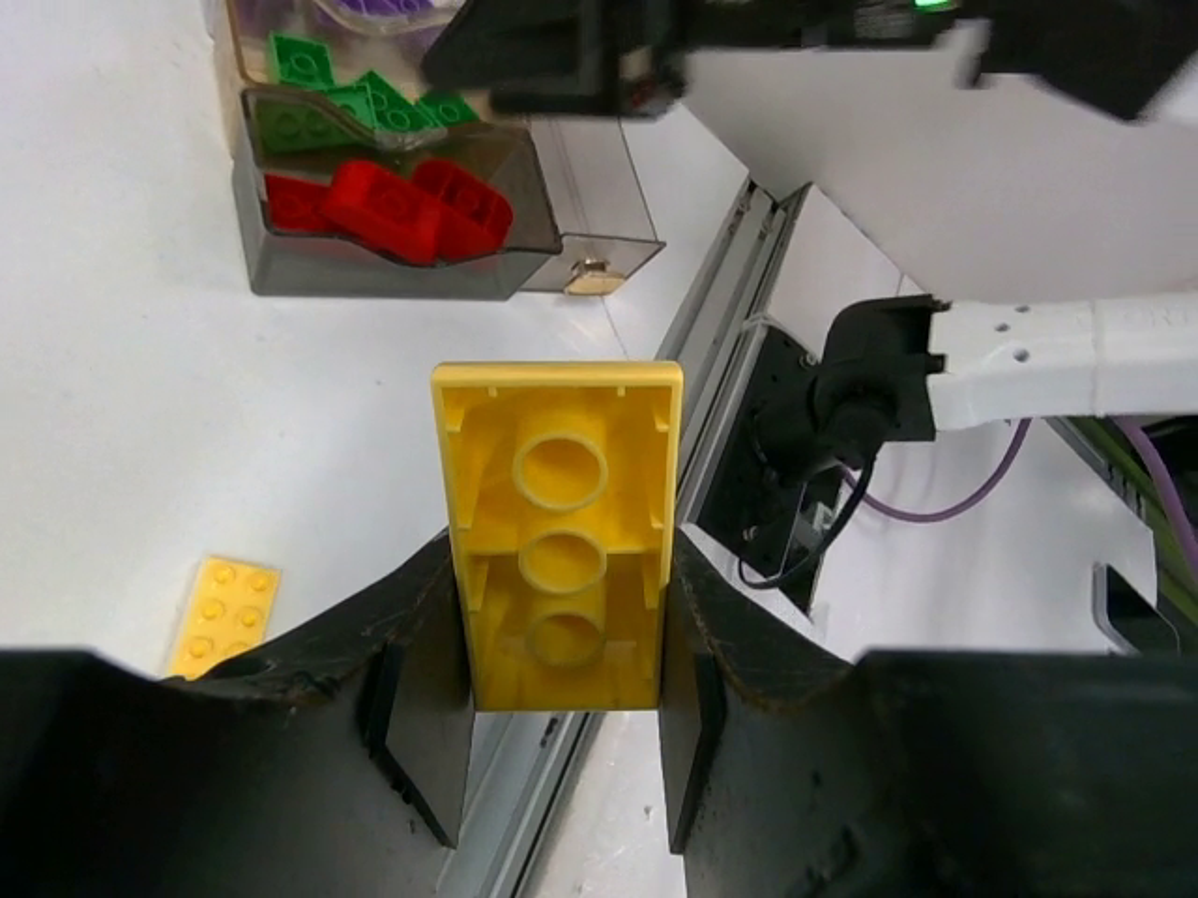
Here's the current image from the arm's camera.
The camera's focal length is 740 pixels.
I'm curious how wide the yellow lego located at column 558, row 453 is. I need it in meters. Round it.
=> It's about 0.03 meters across.
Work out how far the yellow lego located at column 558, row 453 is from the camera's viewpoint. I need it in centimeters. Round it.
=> Estimated at 11 centimeters.
